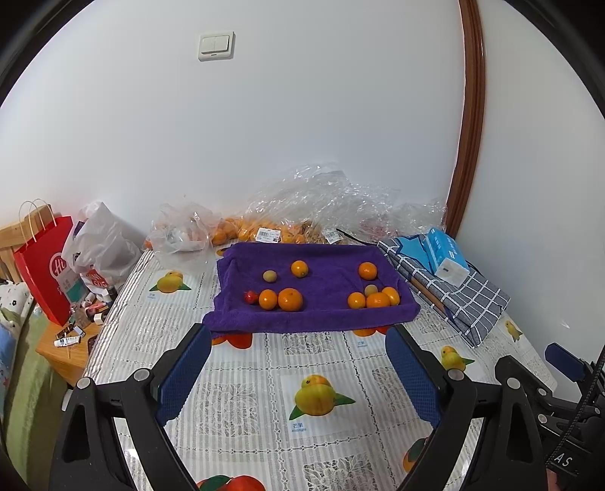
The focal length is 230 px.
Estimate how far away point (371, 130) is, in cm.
56.0
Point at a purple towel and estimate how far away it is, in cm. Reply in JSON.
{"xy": [332, 278], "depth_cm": 47.7}
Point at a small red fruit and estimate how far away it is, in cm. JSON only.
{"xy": [250, 297], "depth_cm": 37.9}
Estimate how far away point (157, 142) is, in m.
0.482
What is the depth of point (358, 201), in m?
0.636
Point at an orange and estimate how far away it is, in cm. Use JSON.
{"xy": [288, 299], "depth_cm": 37.7}
